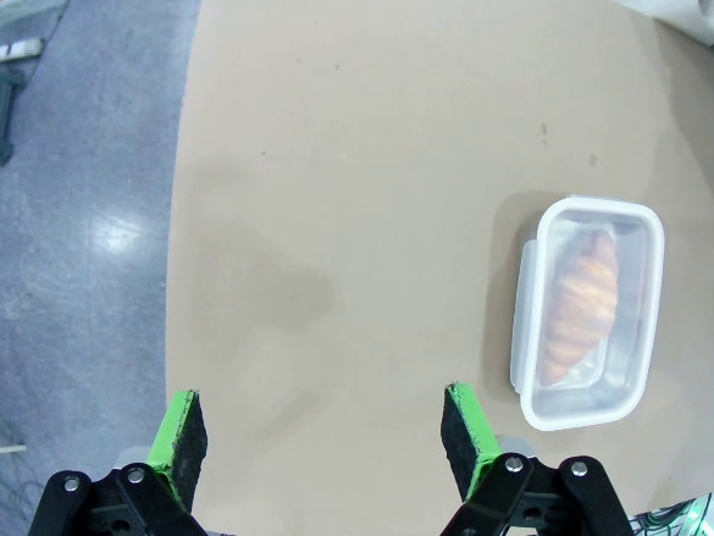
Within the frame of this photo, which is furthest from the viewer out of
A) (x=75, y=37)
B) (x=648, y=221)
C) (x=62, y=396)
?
(x=62, y=396)

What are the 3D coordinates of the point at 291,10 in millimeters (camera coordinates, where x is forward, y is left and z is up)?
(344, 57, 228)

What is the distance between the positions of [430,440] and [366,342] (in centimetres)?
11.4

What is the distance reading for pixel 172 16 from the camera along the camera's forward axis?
3.724 feet

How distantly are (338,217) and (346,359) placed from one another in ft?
0.396

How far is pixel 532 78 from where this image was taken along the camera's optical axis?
14.28 inches

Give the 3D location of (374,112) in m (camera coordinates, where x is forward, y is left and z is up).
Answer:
(0.358, -0.015, 0.130)

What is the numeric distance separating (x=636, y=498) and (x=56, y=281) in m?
1.550

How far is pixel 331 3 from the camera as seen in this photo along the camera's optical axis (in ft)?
1.134

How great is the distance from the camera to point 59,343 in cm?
122.2

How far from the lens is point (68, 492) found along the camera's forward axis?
0.078m

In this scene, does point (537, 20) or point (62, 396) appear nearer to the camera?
point (537, 20)

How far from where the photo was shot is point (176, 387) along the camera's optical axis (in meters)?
0.370

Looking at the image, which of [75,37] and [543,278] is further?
[75,37]

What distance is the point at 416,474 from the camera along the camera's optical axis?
1.284 feet

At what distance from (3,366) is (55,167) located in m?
0.757

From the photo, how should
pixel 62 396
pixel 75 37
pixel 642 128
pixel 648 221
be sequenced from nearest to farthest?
pixel 648 221
pixel 642 128
pixel 75 37
pixel 62 396

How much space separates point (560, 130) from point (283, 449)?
0.391 m

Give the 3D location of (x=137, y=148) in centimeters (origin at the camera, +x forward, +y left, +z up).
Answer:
(117.5, 65.0, 35.9)

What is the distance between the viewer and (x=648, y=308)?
0.354 metres

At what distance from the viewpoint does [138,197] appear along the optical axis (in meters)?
1.190

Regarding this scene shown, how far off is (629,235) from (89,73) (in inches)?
58.06

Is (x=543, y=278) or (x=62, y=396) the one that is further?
(x=62, y=396)
